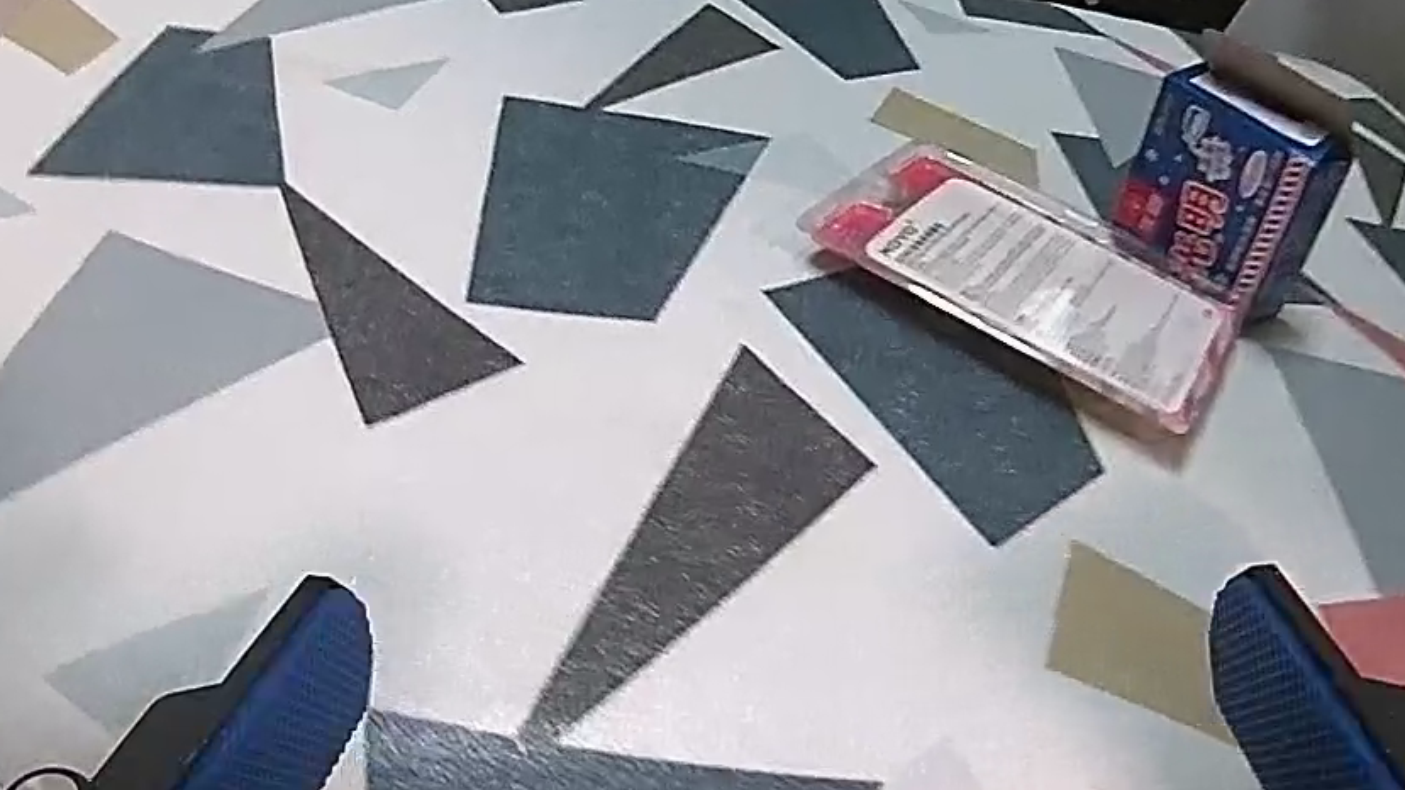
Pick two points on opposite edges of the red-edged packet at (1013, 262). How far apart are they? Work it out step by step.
True size ~ 16.0 cm
Endpoints: (857, 179), (1220, 373)
Size in pixels = sqrt((1220 - 857)**2 + (373 - 179)**2) = 412 px
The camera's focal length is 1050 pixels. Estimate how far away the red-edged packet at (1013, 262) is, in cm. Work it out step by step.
Distance = focal length * true size / size in pixels = 1050 * 16.0 / 412 = 40.8 cm
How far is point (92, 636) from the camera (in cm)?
20.1
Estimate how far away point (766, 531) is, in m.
0.280
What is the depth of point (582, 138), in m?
0.429
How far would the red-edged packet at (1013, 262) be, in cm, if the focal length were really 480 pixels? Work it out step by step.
Distance = focal length * true size / size in pixels = 480 * 16.0 / 412 = 18.6 cm
